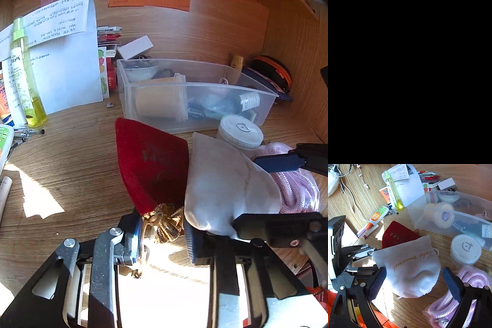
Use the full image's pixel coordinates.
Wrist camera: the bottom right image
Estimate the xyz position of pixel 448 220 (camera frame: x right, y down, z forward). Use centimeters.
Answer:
(7.6, -5.1, 14.1)

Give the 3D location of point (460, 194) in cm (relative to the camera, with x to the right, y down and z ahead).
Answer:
(16.4, -17.3, 18.3)

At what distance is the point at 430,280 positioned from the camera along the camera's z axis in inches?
4.09

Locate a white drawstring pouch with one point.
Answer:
(410,266)

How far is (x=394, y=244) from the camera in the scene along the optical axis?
146mm

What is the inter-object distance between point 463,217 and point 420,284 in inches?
5.19

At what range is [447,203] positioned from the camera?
0.507 ft

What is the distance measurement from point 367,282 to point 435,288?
10.8cm

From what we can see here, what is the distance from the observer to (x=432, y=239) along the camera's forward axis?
0.629ft

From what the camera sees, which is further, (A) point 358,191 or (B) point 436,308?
(A) point 358,191

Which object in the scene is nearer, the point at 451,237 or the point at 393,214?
the point at 451,237

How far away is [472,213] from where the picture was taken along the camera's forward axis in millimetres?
204

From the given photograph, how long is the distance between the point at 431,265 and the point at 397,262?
0.050 meters

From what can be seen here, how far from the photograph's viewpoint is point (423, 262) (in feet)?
0.363

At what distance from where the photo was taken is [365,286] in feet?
0.213

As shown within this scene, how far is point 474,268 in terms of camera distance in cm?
9.4

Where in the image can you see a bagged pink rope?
[472,277]

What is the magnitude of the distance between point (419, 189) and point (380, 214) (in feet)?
0.680

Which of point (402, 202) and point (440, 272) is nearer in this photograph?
point (440, 272)

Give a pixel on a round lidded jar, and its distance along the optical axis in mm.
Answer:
[465, 248], 117 mm
